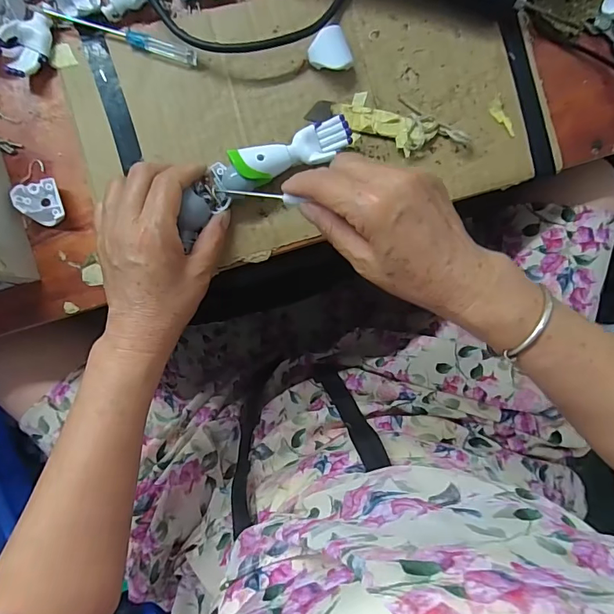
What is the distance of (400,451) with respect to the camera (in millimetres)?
356

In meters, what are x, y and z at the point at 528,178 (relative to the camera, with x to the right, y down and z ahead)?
(0.178, -0.103, 0.351)

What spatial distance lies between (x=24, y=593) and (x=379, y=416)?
11.71 inches

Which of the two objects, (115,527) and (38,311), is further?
(38,311)

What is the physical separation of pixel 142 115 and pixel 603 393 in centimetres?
36.9

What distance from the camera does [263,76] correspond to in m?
0.34

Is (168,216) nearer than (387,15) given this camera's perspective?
Yes

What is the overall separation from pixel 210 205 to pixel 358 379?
0.838 feet

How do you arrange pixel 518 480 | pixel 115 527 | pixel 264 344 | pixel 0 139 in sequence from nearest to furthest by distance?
pixel 115 527, pixel 0 139, pixel 518 480, pixel 264 344

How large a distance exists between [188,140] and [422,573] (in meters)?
0.32

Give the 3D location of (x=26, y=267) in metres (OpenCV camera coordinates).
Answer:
(-0.211, -0.030, 0.329)

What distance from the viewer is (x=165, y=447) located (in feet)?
1.36

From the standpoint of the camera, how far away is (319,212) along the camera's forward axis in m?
0.28

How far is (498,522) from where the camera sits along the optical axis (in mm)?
214

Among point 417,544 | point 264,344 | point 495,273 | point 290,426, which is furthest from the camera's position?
point 264,344

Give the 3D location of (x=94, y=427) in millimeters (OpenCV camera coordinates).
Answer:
(-137, 78, 281)

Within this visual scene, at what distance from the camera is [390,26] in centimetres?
34.4

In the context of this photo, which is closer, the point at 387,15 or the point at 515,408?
the point at 387,15

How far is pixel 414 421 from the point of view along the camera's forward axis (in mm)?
423

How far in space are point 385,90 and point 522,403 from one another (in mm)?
299

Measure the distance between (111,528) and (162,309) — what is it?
14.6 cm

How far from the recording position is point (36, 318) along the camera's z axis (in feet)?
1.13

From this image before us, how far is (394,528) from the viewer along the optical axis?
0.22 metres
